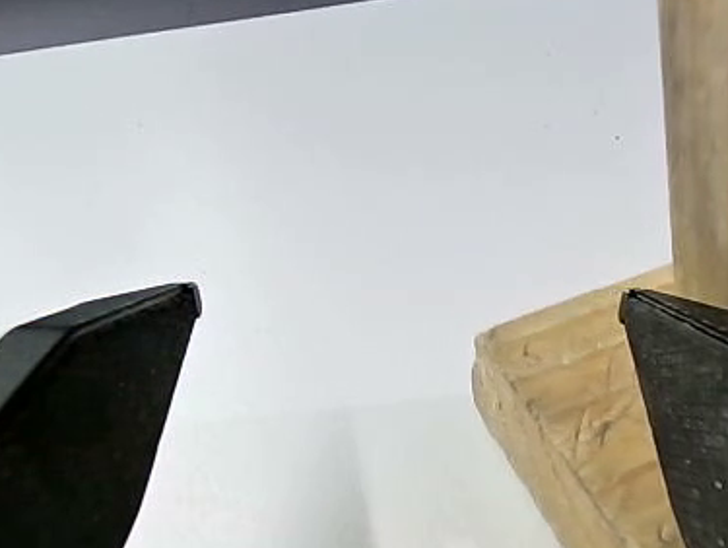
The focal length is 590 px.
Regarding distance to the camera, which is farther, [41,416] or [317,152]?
[317,152]

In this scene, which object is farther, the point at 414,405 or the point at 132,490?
the point at 414,405

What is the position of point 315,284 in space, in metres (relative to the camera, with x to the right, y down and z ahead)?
(-0.013, 0.003, 0.169)

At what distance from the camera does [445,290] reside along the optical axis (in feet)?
0.518

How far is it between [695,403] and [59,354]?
7.4 cm

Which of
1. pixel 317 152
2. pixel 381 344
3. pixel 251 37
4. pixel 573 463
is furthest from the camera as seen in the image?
pixel 251 37

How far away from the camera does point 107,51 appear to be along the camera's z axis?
1.133 ft

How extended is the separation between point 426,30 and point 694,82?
245 mm

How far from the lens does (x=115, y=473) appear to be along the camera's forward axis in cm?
7.6

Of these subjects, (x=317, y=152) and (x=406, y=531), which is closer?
(x=406, y=531)

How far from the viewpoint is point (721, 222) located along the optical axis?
0.092 metres

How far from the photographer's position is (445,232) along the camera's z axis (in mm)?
176

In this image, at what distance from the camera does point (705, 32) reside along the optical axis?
0.082 meters

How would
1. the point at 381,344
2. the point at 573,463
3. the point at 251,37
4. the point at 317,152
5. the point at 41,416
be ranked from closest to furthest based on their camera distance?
the point at 41,416
the point at 573,463
the point at 381,344
the point at 317,152
the point at 251,37

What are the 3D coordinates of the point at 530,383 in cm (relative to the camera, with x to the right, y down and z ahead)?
(3.4, 2.2, 11.7)

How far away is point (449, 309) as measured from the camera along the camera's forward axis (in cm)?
15.2

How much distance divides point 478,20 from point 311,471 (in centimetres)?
26.5

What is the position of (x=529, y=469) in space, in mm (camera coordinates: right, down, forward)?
(32, 38, 113)

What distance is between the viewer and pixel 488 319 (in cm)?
14.8

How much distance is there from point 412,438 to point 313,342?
3.9 cm

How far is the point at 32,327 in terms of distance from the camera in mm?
73

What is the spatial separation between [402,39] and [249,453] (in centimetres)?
23.9

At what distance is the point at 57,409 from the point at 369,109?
203 mm
